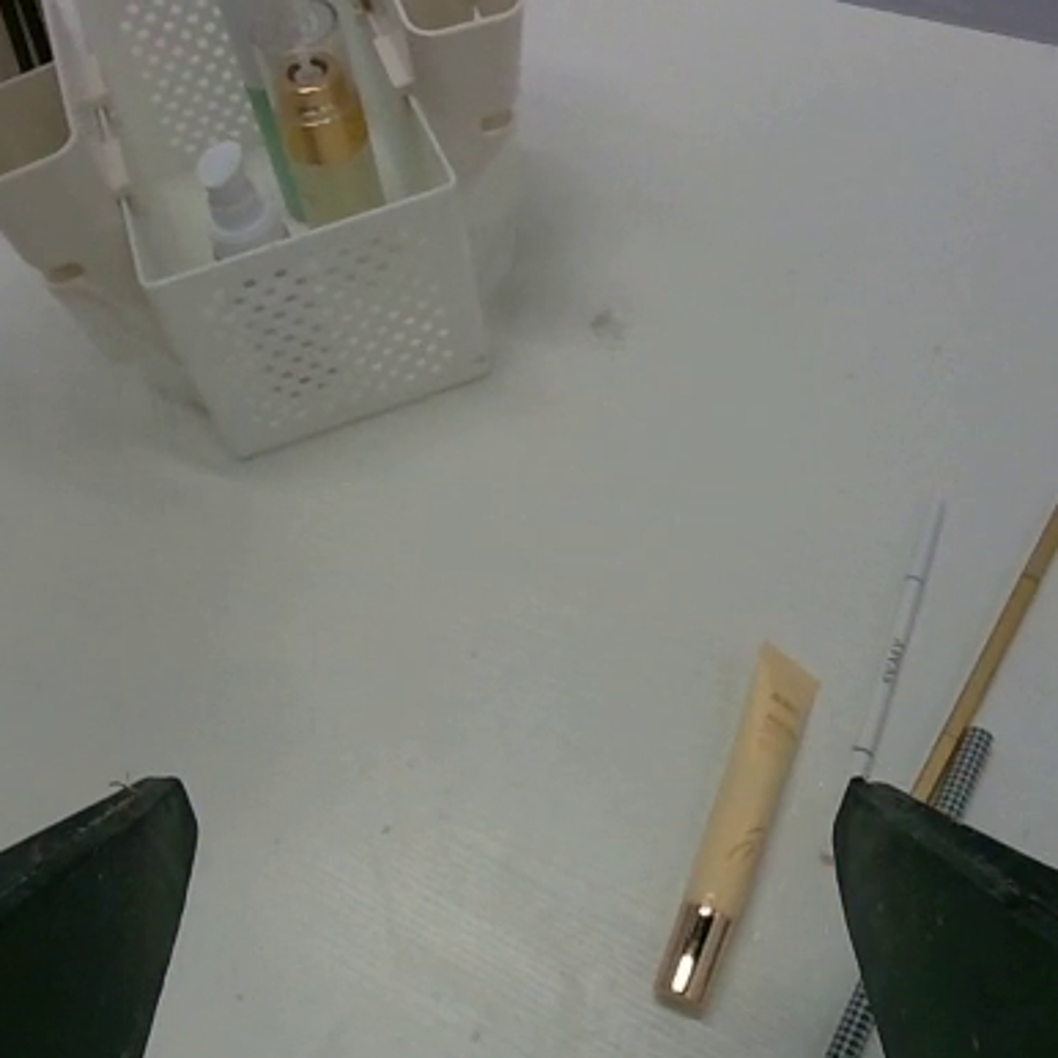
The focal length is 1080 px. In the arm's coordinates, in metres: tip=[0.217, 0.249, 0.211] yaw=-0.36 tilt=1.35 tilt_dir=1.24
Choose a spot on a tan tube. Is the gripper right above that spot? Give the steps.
Tan tube: at (735, 823)
Where the gripper would land: (590, 1043)
Offset right in the picture ~ 0.050 m
Offset up in the picture ~ 0.065 m
Picture right, in the arm's axes = (cos(yaw), sin(yaw)) = (cos(-0.36), sin(-0.36)) = (0.936, -0.352)
Picture up, in the arm's axes = (-sin(yaw), cos(yaw)) = (0.352, 0.936)
Move = offset right * picture right + offset up * picture up = 0.050 * (0.936, -0.352) + 0.065 * (0.352, 0.936) = (0.070, 0.043) m
New position = tip + move = (0.217, 0.249) + (0.070, 0.043) = (0.287, 0.292) m
Distance to move = sqrt(0.070**2 + 0.043**2) = 0.082 m
Lined up (within 0.02 m)? 0.082 >= 0.02, so no
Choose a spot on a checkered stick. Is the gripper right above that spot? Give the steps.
Checkered stick: at (845, 1042)
Where the gripper would land: (590, 1043)
Offset right in the picture ~ 0.078 m
Offset up in the picture ~ -0.002 m
Picture right, in the arm's axes = (cos(yaw), sin(yaw)) = (cos(-0.36), sin(-0.36)) = (0.936, -0.352)
Picture up, in the arm's axes = (-sin(yaw), cos(yaw)) = (0.352, 0.936)
Move = offset right * picture right + offset up * picture up = 0.078 * (0.936, -0.352) + (-0.002) * (0.352, 0.936) = (0.072, -0.029) m
New position = tip + move = (0.217, 0.249) + (0.072, -0.029) = (0.289, 0.220) m
Distance to move = sqrt(0.072**2 + (-0.029)**2) = 0.078 m
Lined up (within 0.02 m)? 0.078 >= 0.02, so no
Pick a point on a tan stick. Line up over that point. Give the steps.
Tan stick: at (1010, 618)
Where the gripper would land: (590, 1043)
Offset right in the picture ~ 0.156 m
Offset up in the picture ~ 0.143 m
Picture right, in the arm's axes = (cos(yaw), sin(yaw)) = (cos(-0.36), sin(-0.36)) = (0.936, -0.352)
Picture up, in the arm's axes = (-sin(yaw), cos(yaw)) = (0.352, 0.936)
Move = offset right * picture right + offset up * picture up = 0.156 * (0.936, -0.352) + 0.143 * (0.352, 0.936) = (0.196, 0.079) m
New position = tip + move = (0.217, 0.249) + (0.196, 0.079) = (0.413, 0.328) m
Distance to move = sqrt(0.196**2 + 0.079**2) = 0.211 m
Lined up before the move (within 0.02 m)? 0.211 >= 0.02, so no
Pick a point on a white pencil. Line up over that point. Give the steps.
White pencil: at (900, 631)
Where the gripper would land: (590, 1043)
Offset right in the picture ~ 0.117 m
Offset up in the picture ~ 0.139 m
Picture right, in the arm's axes = (cos(yaw), sin(yaw)) = (cos(-0.36), sin(-0.36)) = (0.936, -0.352)
Picture up, in the arm's axes = (-sin(yaw), cos(yaw)) = (0.352, 0.936)
Move = offset right * picture right + offset up * picture up = 0.117 * (0.936, -0.352) + 0.139 * (0.352, 0.936) = (0.158, 0.089) m
New position = tip + move = (0.217, 0.249) + (0.158, 0.089) = (0.375, 0.338) m
Distance to move = sqrt(0.158**2 + 0.089**2) = 0.181 m
Lined up before the move (within 0.02 m)? 0.181 >= 0.02, so no
